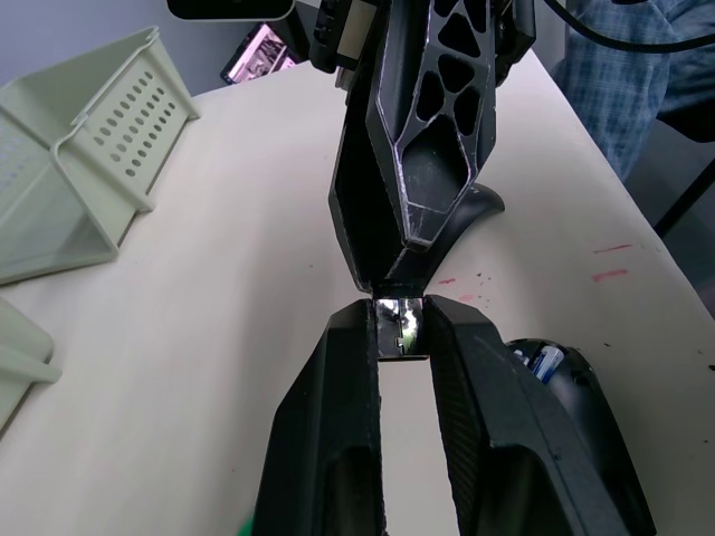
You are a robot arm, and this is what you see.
Give the depth of the small receiver at column 401, row 331 relative to the camera.
approximately 9.8 cm
The spot at column 276, row 319 is how far from the camera?
approximately 32.6 cm
Does the spot at column 455, row 241 appear closer to the camera than the spot at column 161, row 173 in this picture?
yes
I'd like the distance from the camera to the spot at column 563, row 118.
approximately 37.8 cm
Which is nearest the camera out of the spot at column 459, row 187 and the spot at column 139, row 414?
the spot at column 459, row 187
Would the spot at column 379, row 153 be more than 20 cm from the camera in this shot?
no
What's the straight distance from the spot at column 161, row 173 over to the small receiver at column 401, row 331?
approximately 52.8 cm
Please compute the straight-line distance between the spot at column 459, row 187 and the spot at column 139, row 414.
approximately 30.5 cm
